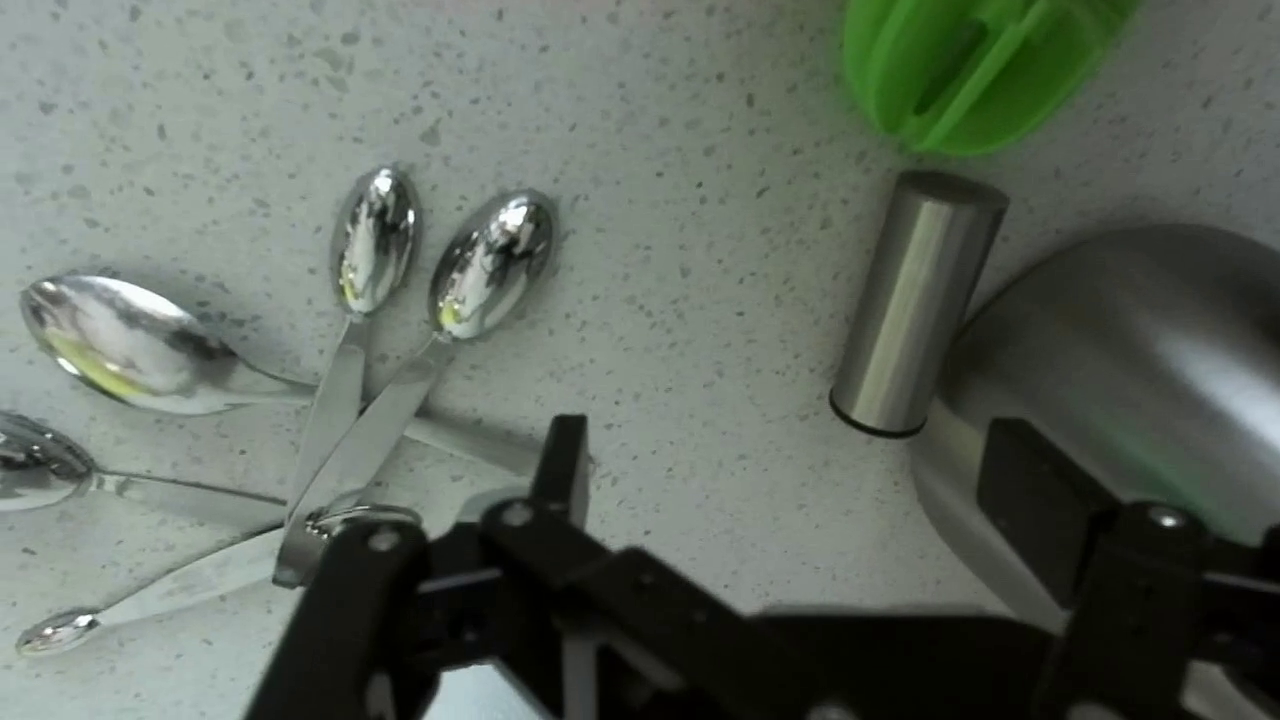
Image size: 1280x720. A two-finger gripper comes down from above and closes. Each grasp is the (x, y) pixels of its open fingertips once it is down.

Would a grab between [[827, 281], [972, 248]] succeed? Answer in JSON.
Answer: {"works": true}

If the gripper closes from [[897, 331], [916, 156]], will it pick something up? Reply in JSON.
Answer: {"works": false, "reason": "finger_hits_object"}

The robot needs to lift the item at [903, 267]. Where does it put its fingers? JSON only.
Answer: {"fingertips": [[824, 214], [1012, 214]]}

